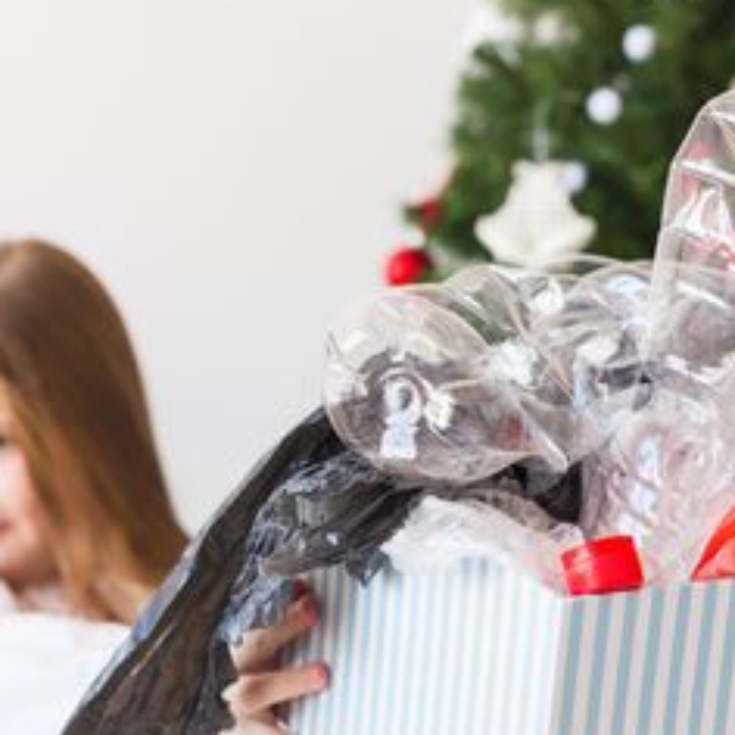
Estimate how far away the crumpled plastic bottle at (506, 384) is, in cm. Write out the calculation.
Edge pixels: (323, 390), (638, 360)
Actual size ≈ 17.2 cm
Size in pixels = √((638 - 323)² + (390 - 360)²) = 316 px
Focal length ≈ 3770 px
Depth = focal length · actual size / size in pixels = 3770 · 17.2 / 316 = 205.2 cm
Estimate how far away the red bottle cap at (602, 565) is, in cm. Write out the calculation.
Edge pixels: (561, 566), (642, 566)
Actual size ≈ 4.2 cm
Size in pixels = 642 - 561 = 81 px
Depth = focal length · actual size / size in pixels = 3770 · 4.2 / 81 = 195.5 cm
